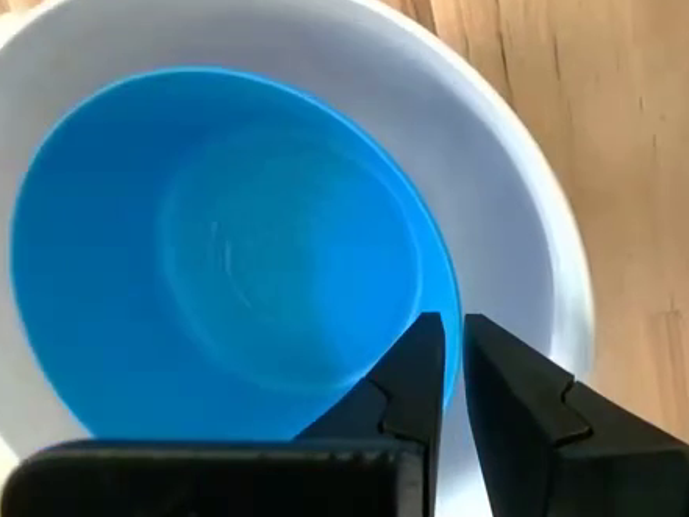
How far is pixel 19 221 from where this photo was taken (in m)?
0.137

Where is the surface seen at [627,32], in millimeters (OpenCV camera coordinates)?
(77, -62, 129)

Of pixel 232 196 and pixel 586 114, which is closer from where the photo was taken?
pixel 586 114

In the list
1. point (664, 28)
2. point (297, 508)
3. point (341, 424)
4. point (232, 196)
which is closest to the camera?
point (297, 508)

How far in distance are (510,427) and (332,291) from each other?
0.102m

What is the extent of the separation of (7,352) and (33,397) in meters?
0.014

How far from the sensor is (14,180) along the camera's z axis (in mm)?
138

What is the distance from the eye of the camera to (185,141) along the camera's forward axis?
0.147 meters

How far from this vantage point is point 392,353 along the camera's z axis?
0.085m

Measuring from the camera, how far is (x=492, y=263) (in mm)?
149

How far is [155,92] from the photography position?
12.6 cm

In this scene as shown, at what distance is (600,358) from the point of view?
157 millimetres

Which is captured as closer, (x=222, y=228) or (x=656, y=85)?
(x=656, y=85)

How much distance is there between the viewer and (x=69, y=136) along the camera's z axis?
0.130 metres

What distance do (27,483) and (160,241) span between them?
0.133m

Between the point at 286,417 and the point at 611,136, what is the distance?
5.29 inches

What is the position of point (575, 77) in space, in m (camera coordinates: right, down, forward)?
(0.065, -0.051, 0.136)

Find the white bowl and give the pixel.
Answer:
[536, 246]

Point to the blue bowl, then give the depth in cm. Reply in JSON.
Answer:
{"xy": [216, 253], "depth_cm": 17.0}
